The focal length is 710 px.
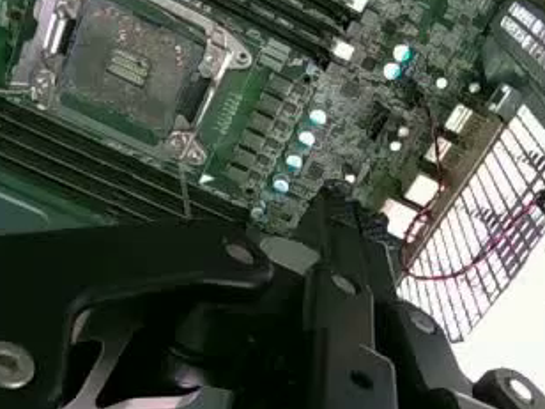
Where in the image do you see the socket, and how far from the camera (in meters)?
(135, 45), 0.343 meters

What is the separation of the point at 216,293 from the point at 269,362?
0.01m

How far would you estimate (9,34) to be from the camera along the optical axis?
0.35 meters

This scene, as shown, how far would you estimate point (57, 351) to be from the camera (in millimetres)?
77

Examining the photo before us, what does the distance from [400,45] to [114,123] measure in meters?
0.14

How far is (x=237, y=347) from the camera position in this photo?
0.353 ft

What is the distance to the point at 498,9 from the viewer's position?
0.33 m

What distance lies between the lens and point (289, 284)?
4.75 inches

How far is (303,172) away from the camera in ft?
1.21

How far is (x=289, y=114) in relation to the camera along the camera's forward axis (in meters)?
0.35

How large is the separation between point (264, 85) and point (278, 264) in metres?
0.23

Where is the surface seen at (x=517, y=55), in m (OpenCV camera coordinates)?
(0.097, -0.058, 0.283)

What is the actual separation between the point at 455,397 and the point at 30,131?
313 mm

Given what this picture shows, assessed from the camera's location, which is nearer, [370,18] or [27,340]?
[27,340]

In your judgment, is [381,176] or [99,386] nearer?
[99,386]

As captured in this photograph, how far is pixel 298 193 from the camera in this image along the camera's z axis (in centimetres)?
37.4

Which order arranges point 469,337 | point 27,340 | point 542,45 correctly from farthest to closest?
point 542,45
point 469,337
point 27,340

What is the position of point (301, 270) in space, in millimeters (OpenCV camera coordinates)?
(5, 12, 128)
